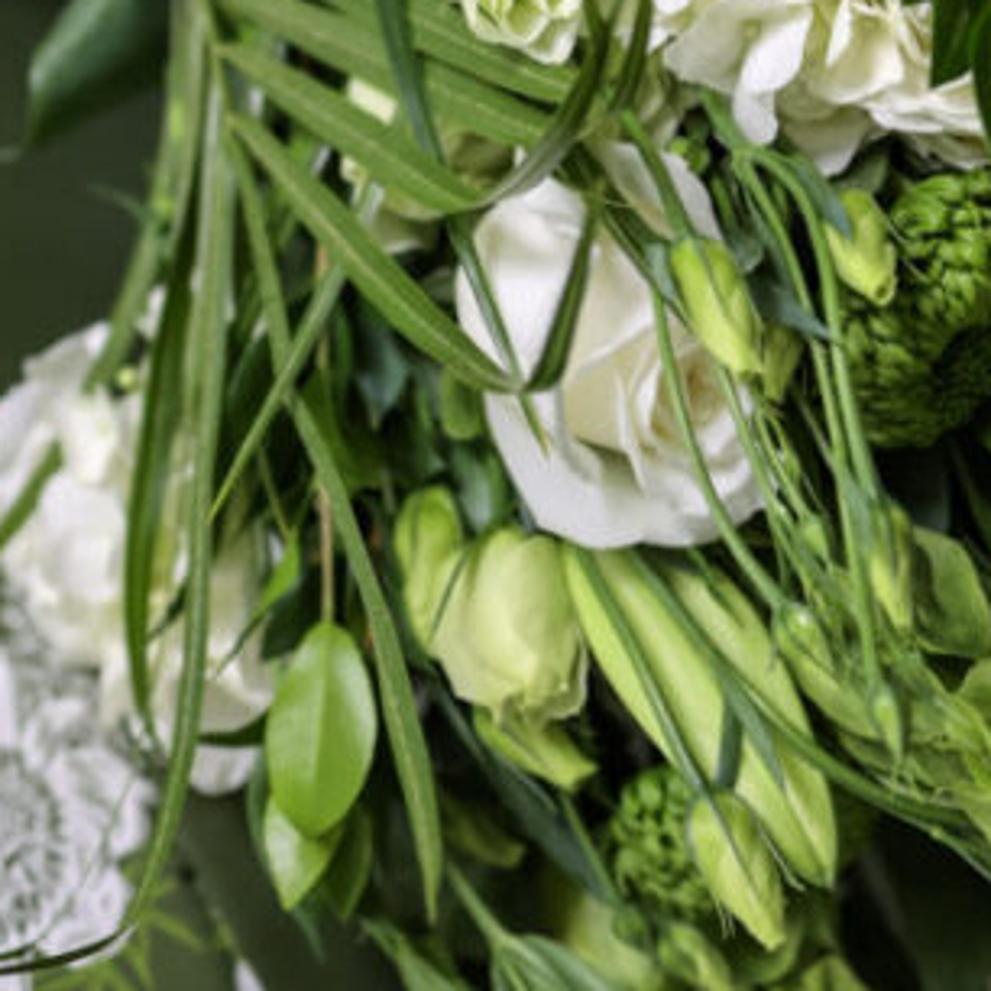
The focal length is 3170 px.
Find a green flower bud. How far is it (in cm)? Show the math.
Position in the image: (688, 694)
Endpoints: (584, 548), (837, 866)
Span in the image = sqrt((837 - 584)^2 + (866 - 548)^2) = 406 px
True span: about 8.4 cm
Distance from the camera = focal length * true span / span in the image = 3170 * 8.4 / 406 = 65.6 cm
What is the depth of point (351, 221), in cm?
67.0
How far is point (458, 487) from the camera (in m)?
0.698
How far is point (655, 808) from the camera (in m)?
0.680
